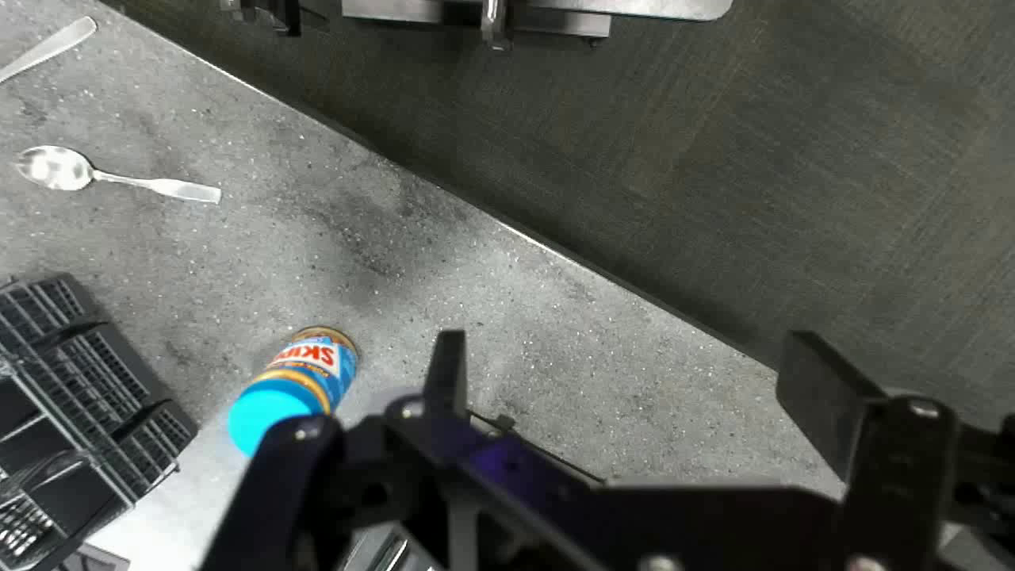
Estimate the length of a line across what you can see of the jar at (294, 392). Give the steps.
Physical span ≈ 14.7 cm
Opposite edges: (241, 452), (347, 336)
Span in pixels = sqrt((347 - 241)^2 + (452 - 336)^2) = 157 px
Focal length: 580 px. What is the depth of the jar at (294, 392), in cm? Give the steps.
Depth = focal length * physical span / span in pixels = 580 * 14.7 / 157 = 54.3 cm
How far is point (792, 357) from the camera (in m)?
0.153
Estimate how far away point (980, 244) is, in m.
1.527
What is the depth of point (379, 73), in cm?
142.5
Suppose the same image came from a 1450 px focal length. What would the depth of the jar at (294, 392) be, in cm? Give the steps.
Depth = focal length * physical span / span in pixels = 1450 * 14.7 / 157 = 135.8 cm
